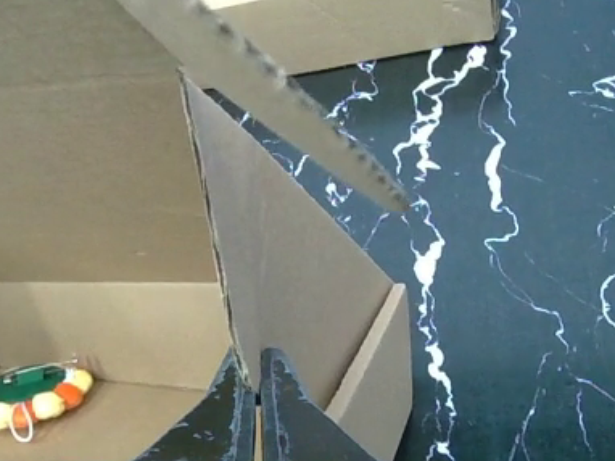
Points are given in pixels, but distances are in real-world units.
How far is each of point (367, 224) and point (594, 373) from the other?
14.0 centimetres

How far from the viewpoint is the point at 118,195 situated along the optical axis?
0.20m

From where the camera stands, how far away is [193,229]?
0.22m

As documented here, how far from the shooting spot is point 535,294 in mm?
301

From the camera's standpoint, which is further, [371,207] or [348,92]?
[348,92]

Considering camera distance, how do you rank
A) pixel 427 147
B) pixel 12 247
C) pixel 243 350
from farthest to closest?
1. pixel 427 147
2. pixel 12 247
3. pixel 243 350

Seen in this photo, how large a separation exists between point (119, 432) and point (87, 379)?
43 millimetres

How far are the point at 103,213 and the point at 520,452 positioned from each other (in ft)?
0.62

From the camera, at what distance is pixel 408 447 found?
27.2 cm

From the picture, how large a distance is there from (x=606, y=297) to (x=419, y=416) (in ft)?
0.33

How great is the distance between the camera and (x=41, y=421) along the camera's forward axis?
0.31 meters

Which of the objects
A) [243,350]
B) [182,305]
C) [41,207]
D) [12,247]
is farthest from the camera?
[182,305]

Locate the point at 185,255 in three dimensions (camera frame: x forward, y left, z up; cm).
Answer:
(24.6, 4.8, -1.0)

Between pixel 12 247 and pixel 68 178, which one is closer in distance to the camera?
pixel 68 178

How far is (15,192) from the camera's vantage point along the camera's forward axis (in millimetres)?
205

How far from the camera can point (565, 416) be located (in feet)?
0.86

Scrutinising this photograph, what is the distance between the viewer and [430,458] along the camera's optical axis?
26.7 centimetres

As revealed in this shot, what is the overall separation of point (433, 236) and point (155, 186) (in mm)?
192

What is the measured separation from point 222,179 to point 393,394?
13.1cm

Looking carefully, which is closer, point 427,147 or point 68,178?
point 68,178

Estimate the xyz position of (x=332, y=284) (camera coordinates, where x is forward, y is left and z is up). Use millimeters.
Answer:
(193, -7, -17)

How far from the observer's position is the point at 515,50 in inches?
16.22

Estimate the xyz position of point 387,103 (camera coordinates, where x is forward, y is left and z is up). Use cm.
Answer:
(41.7, -5.0, 8.0)
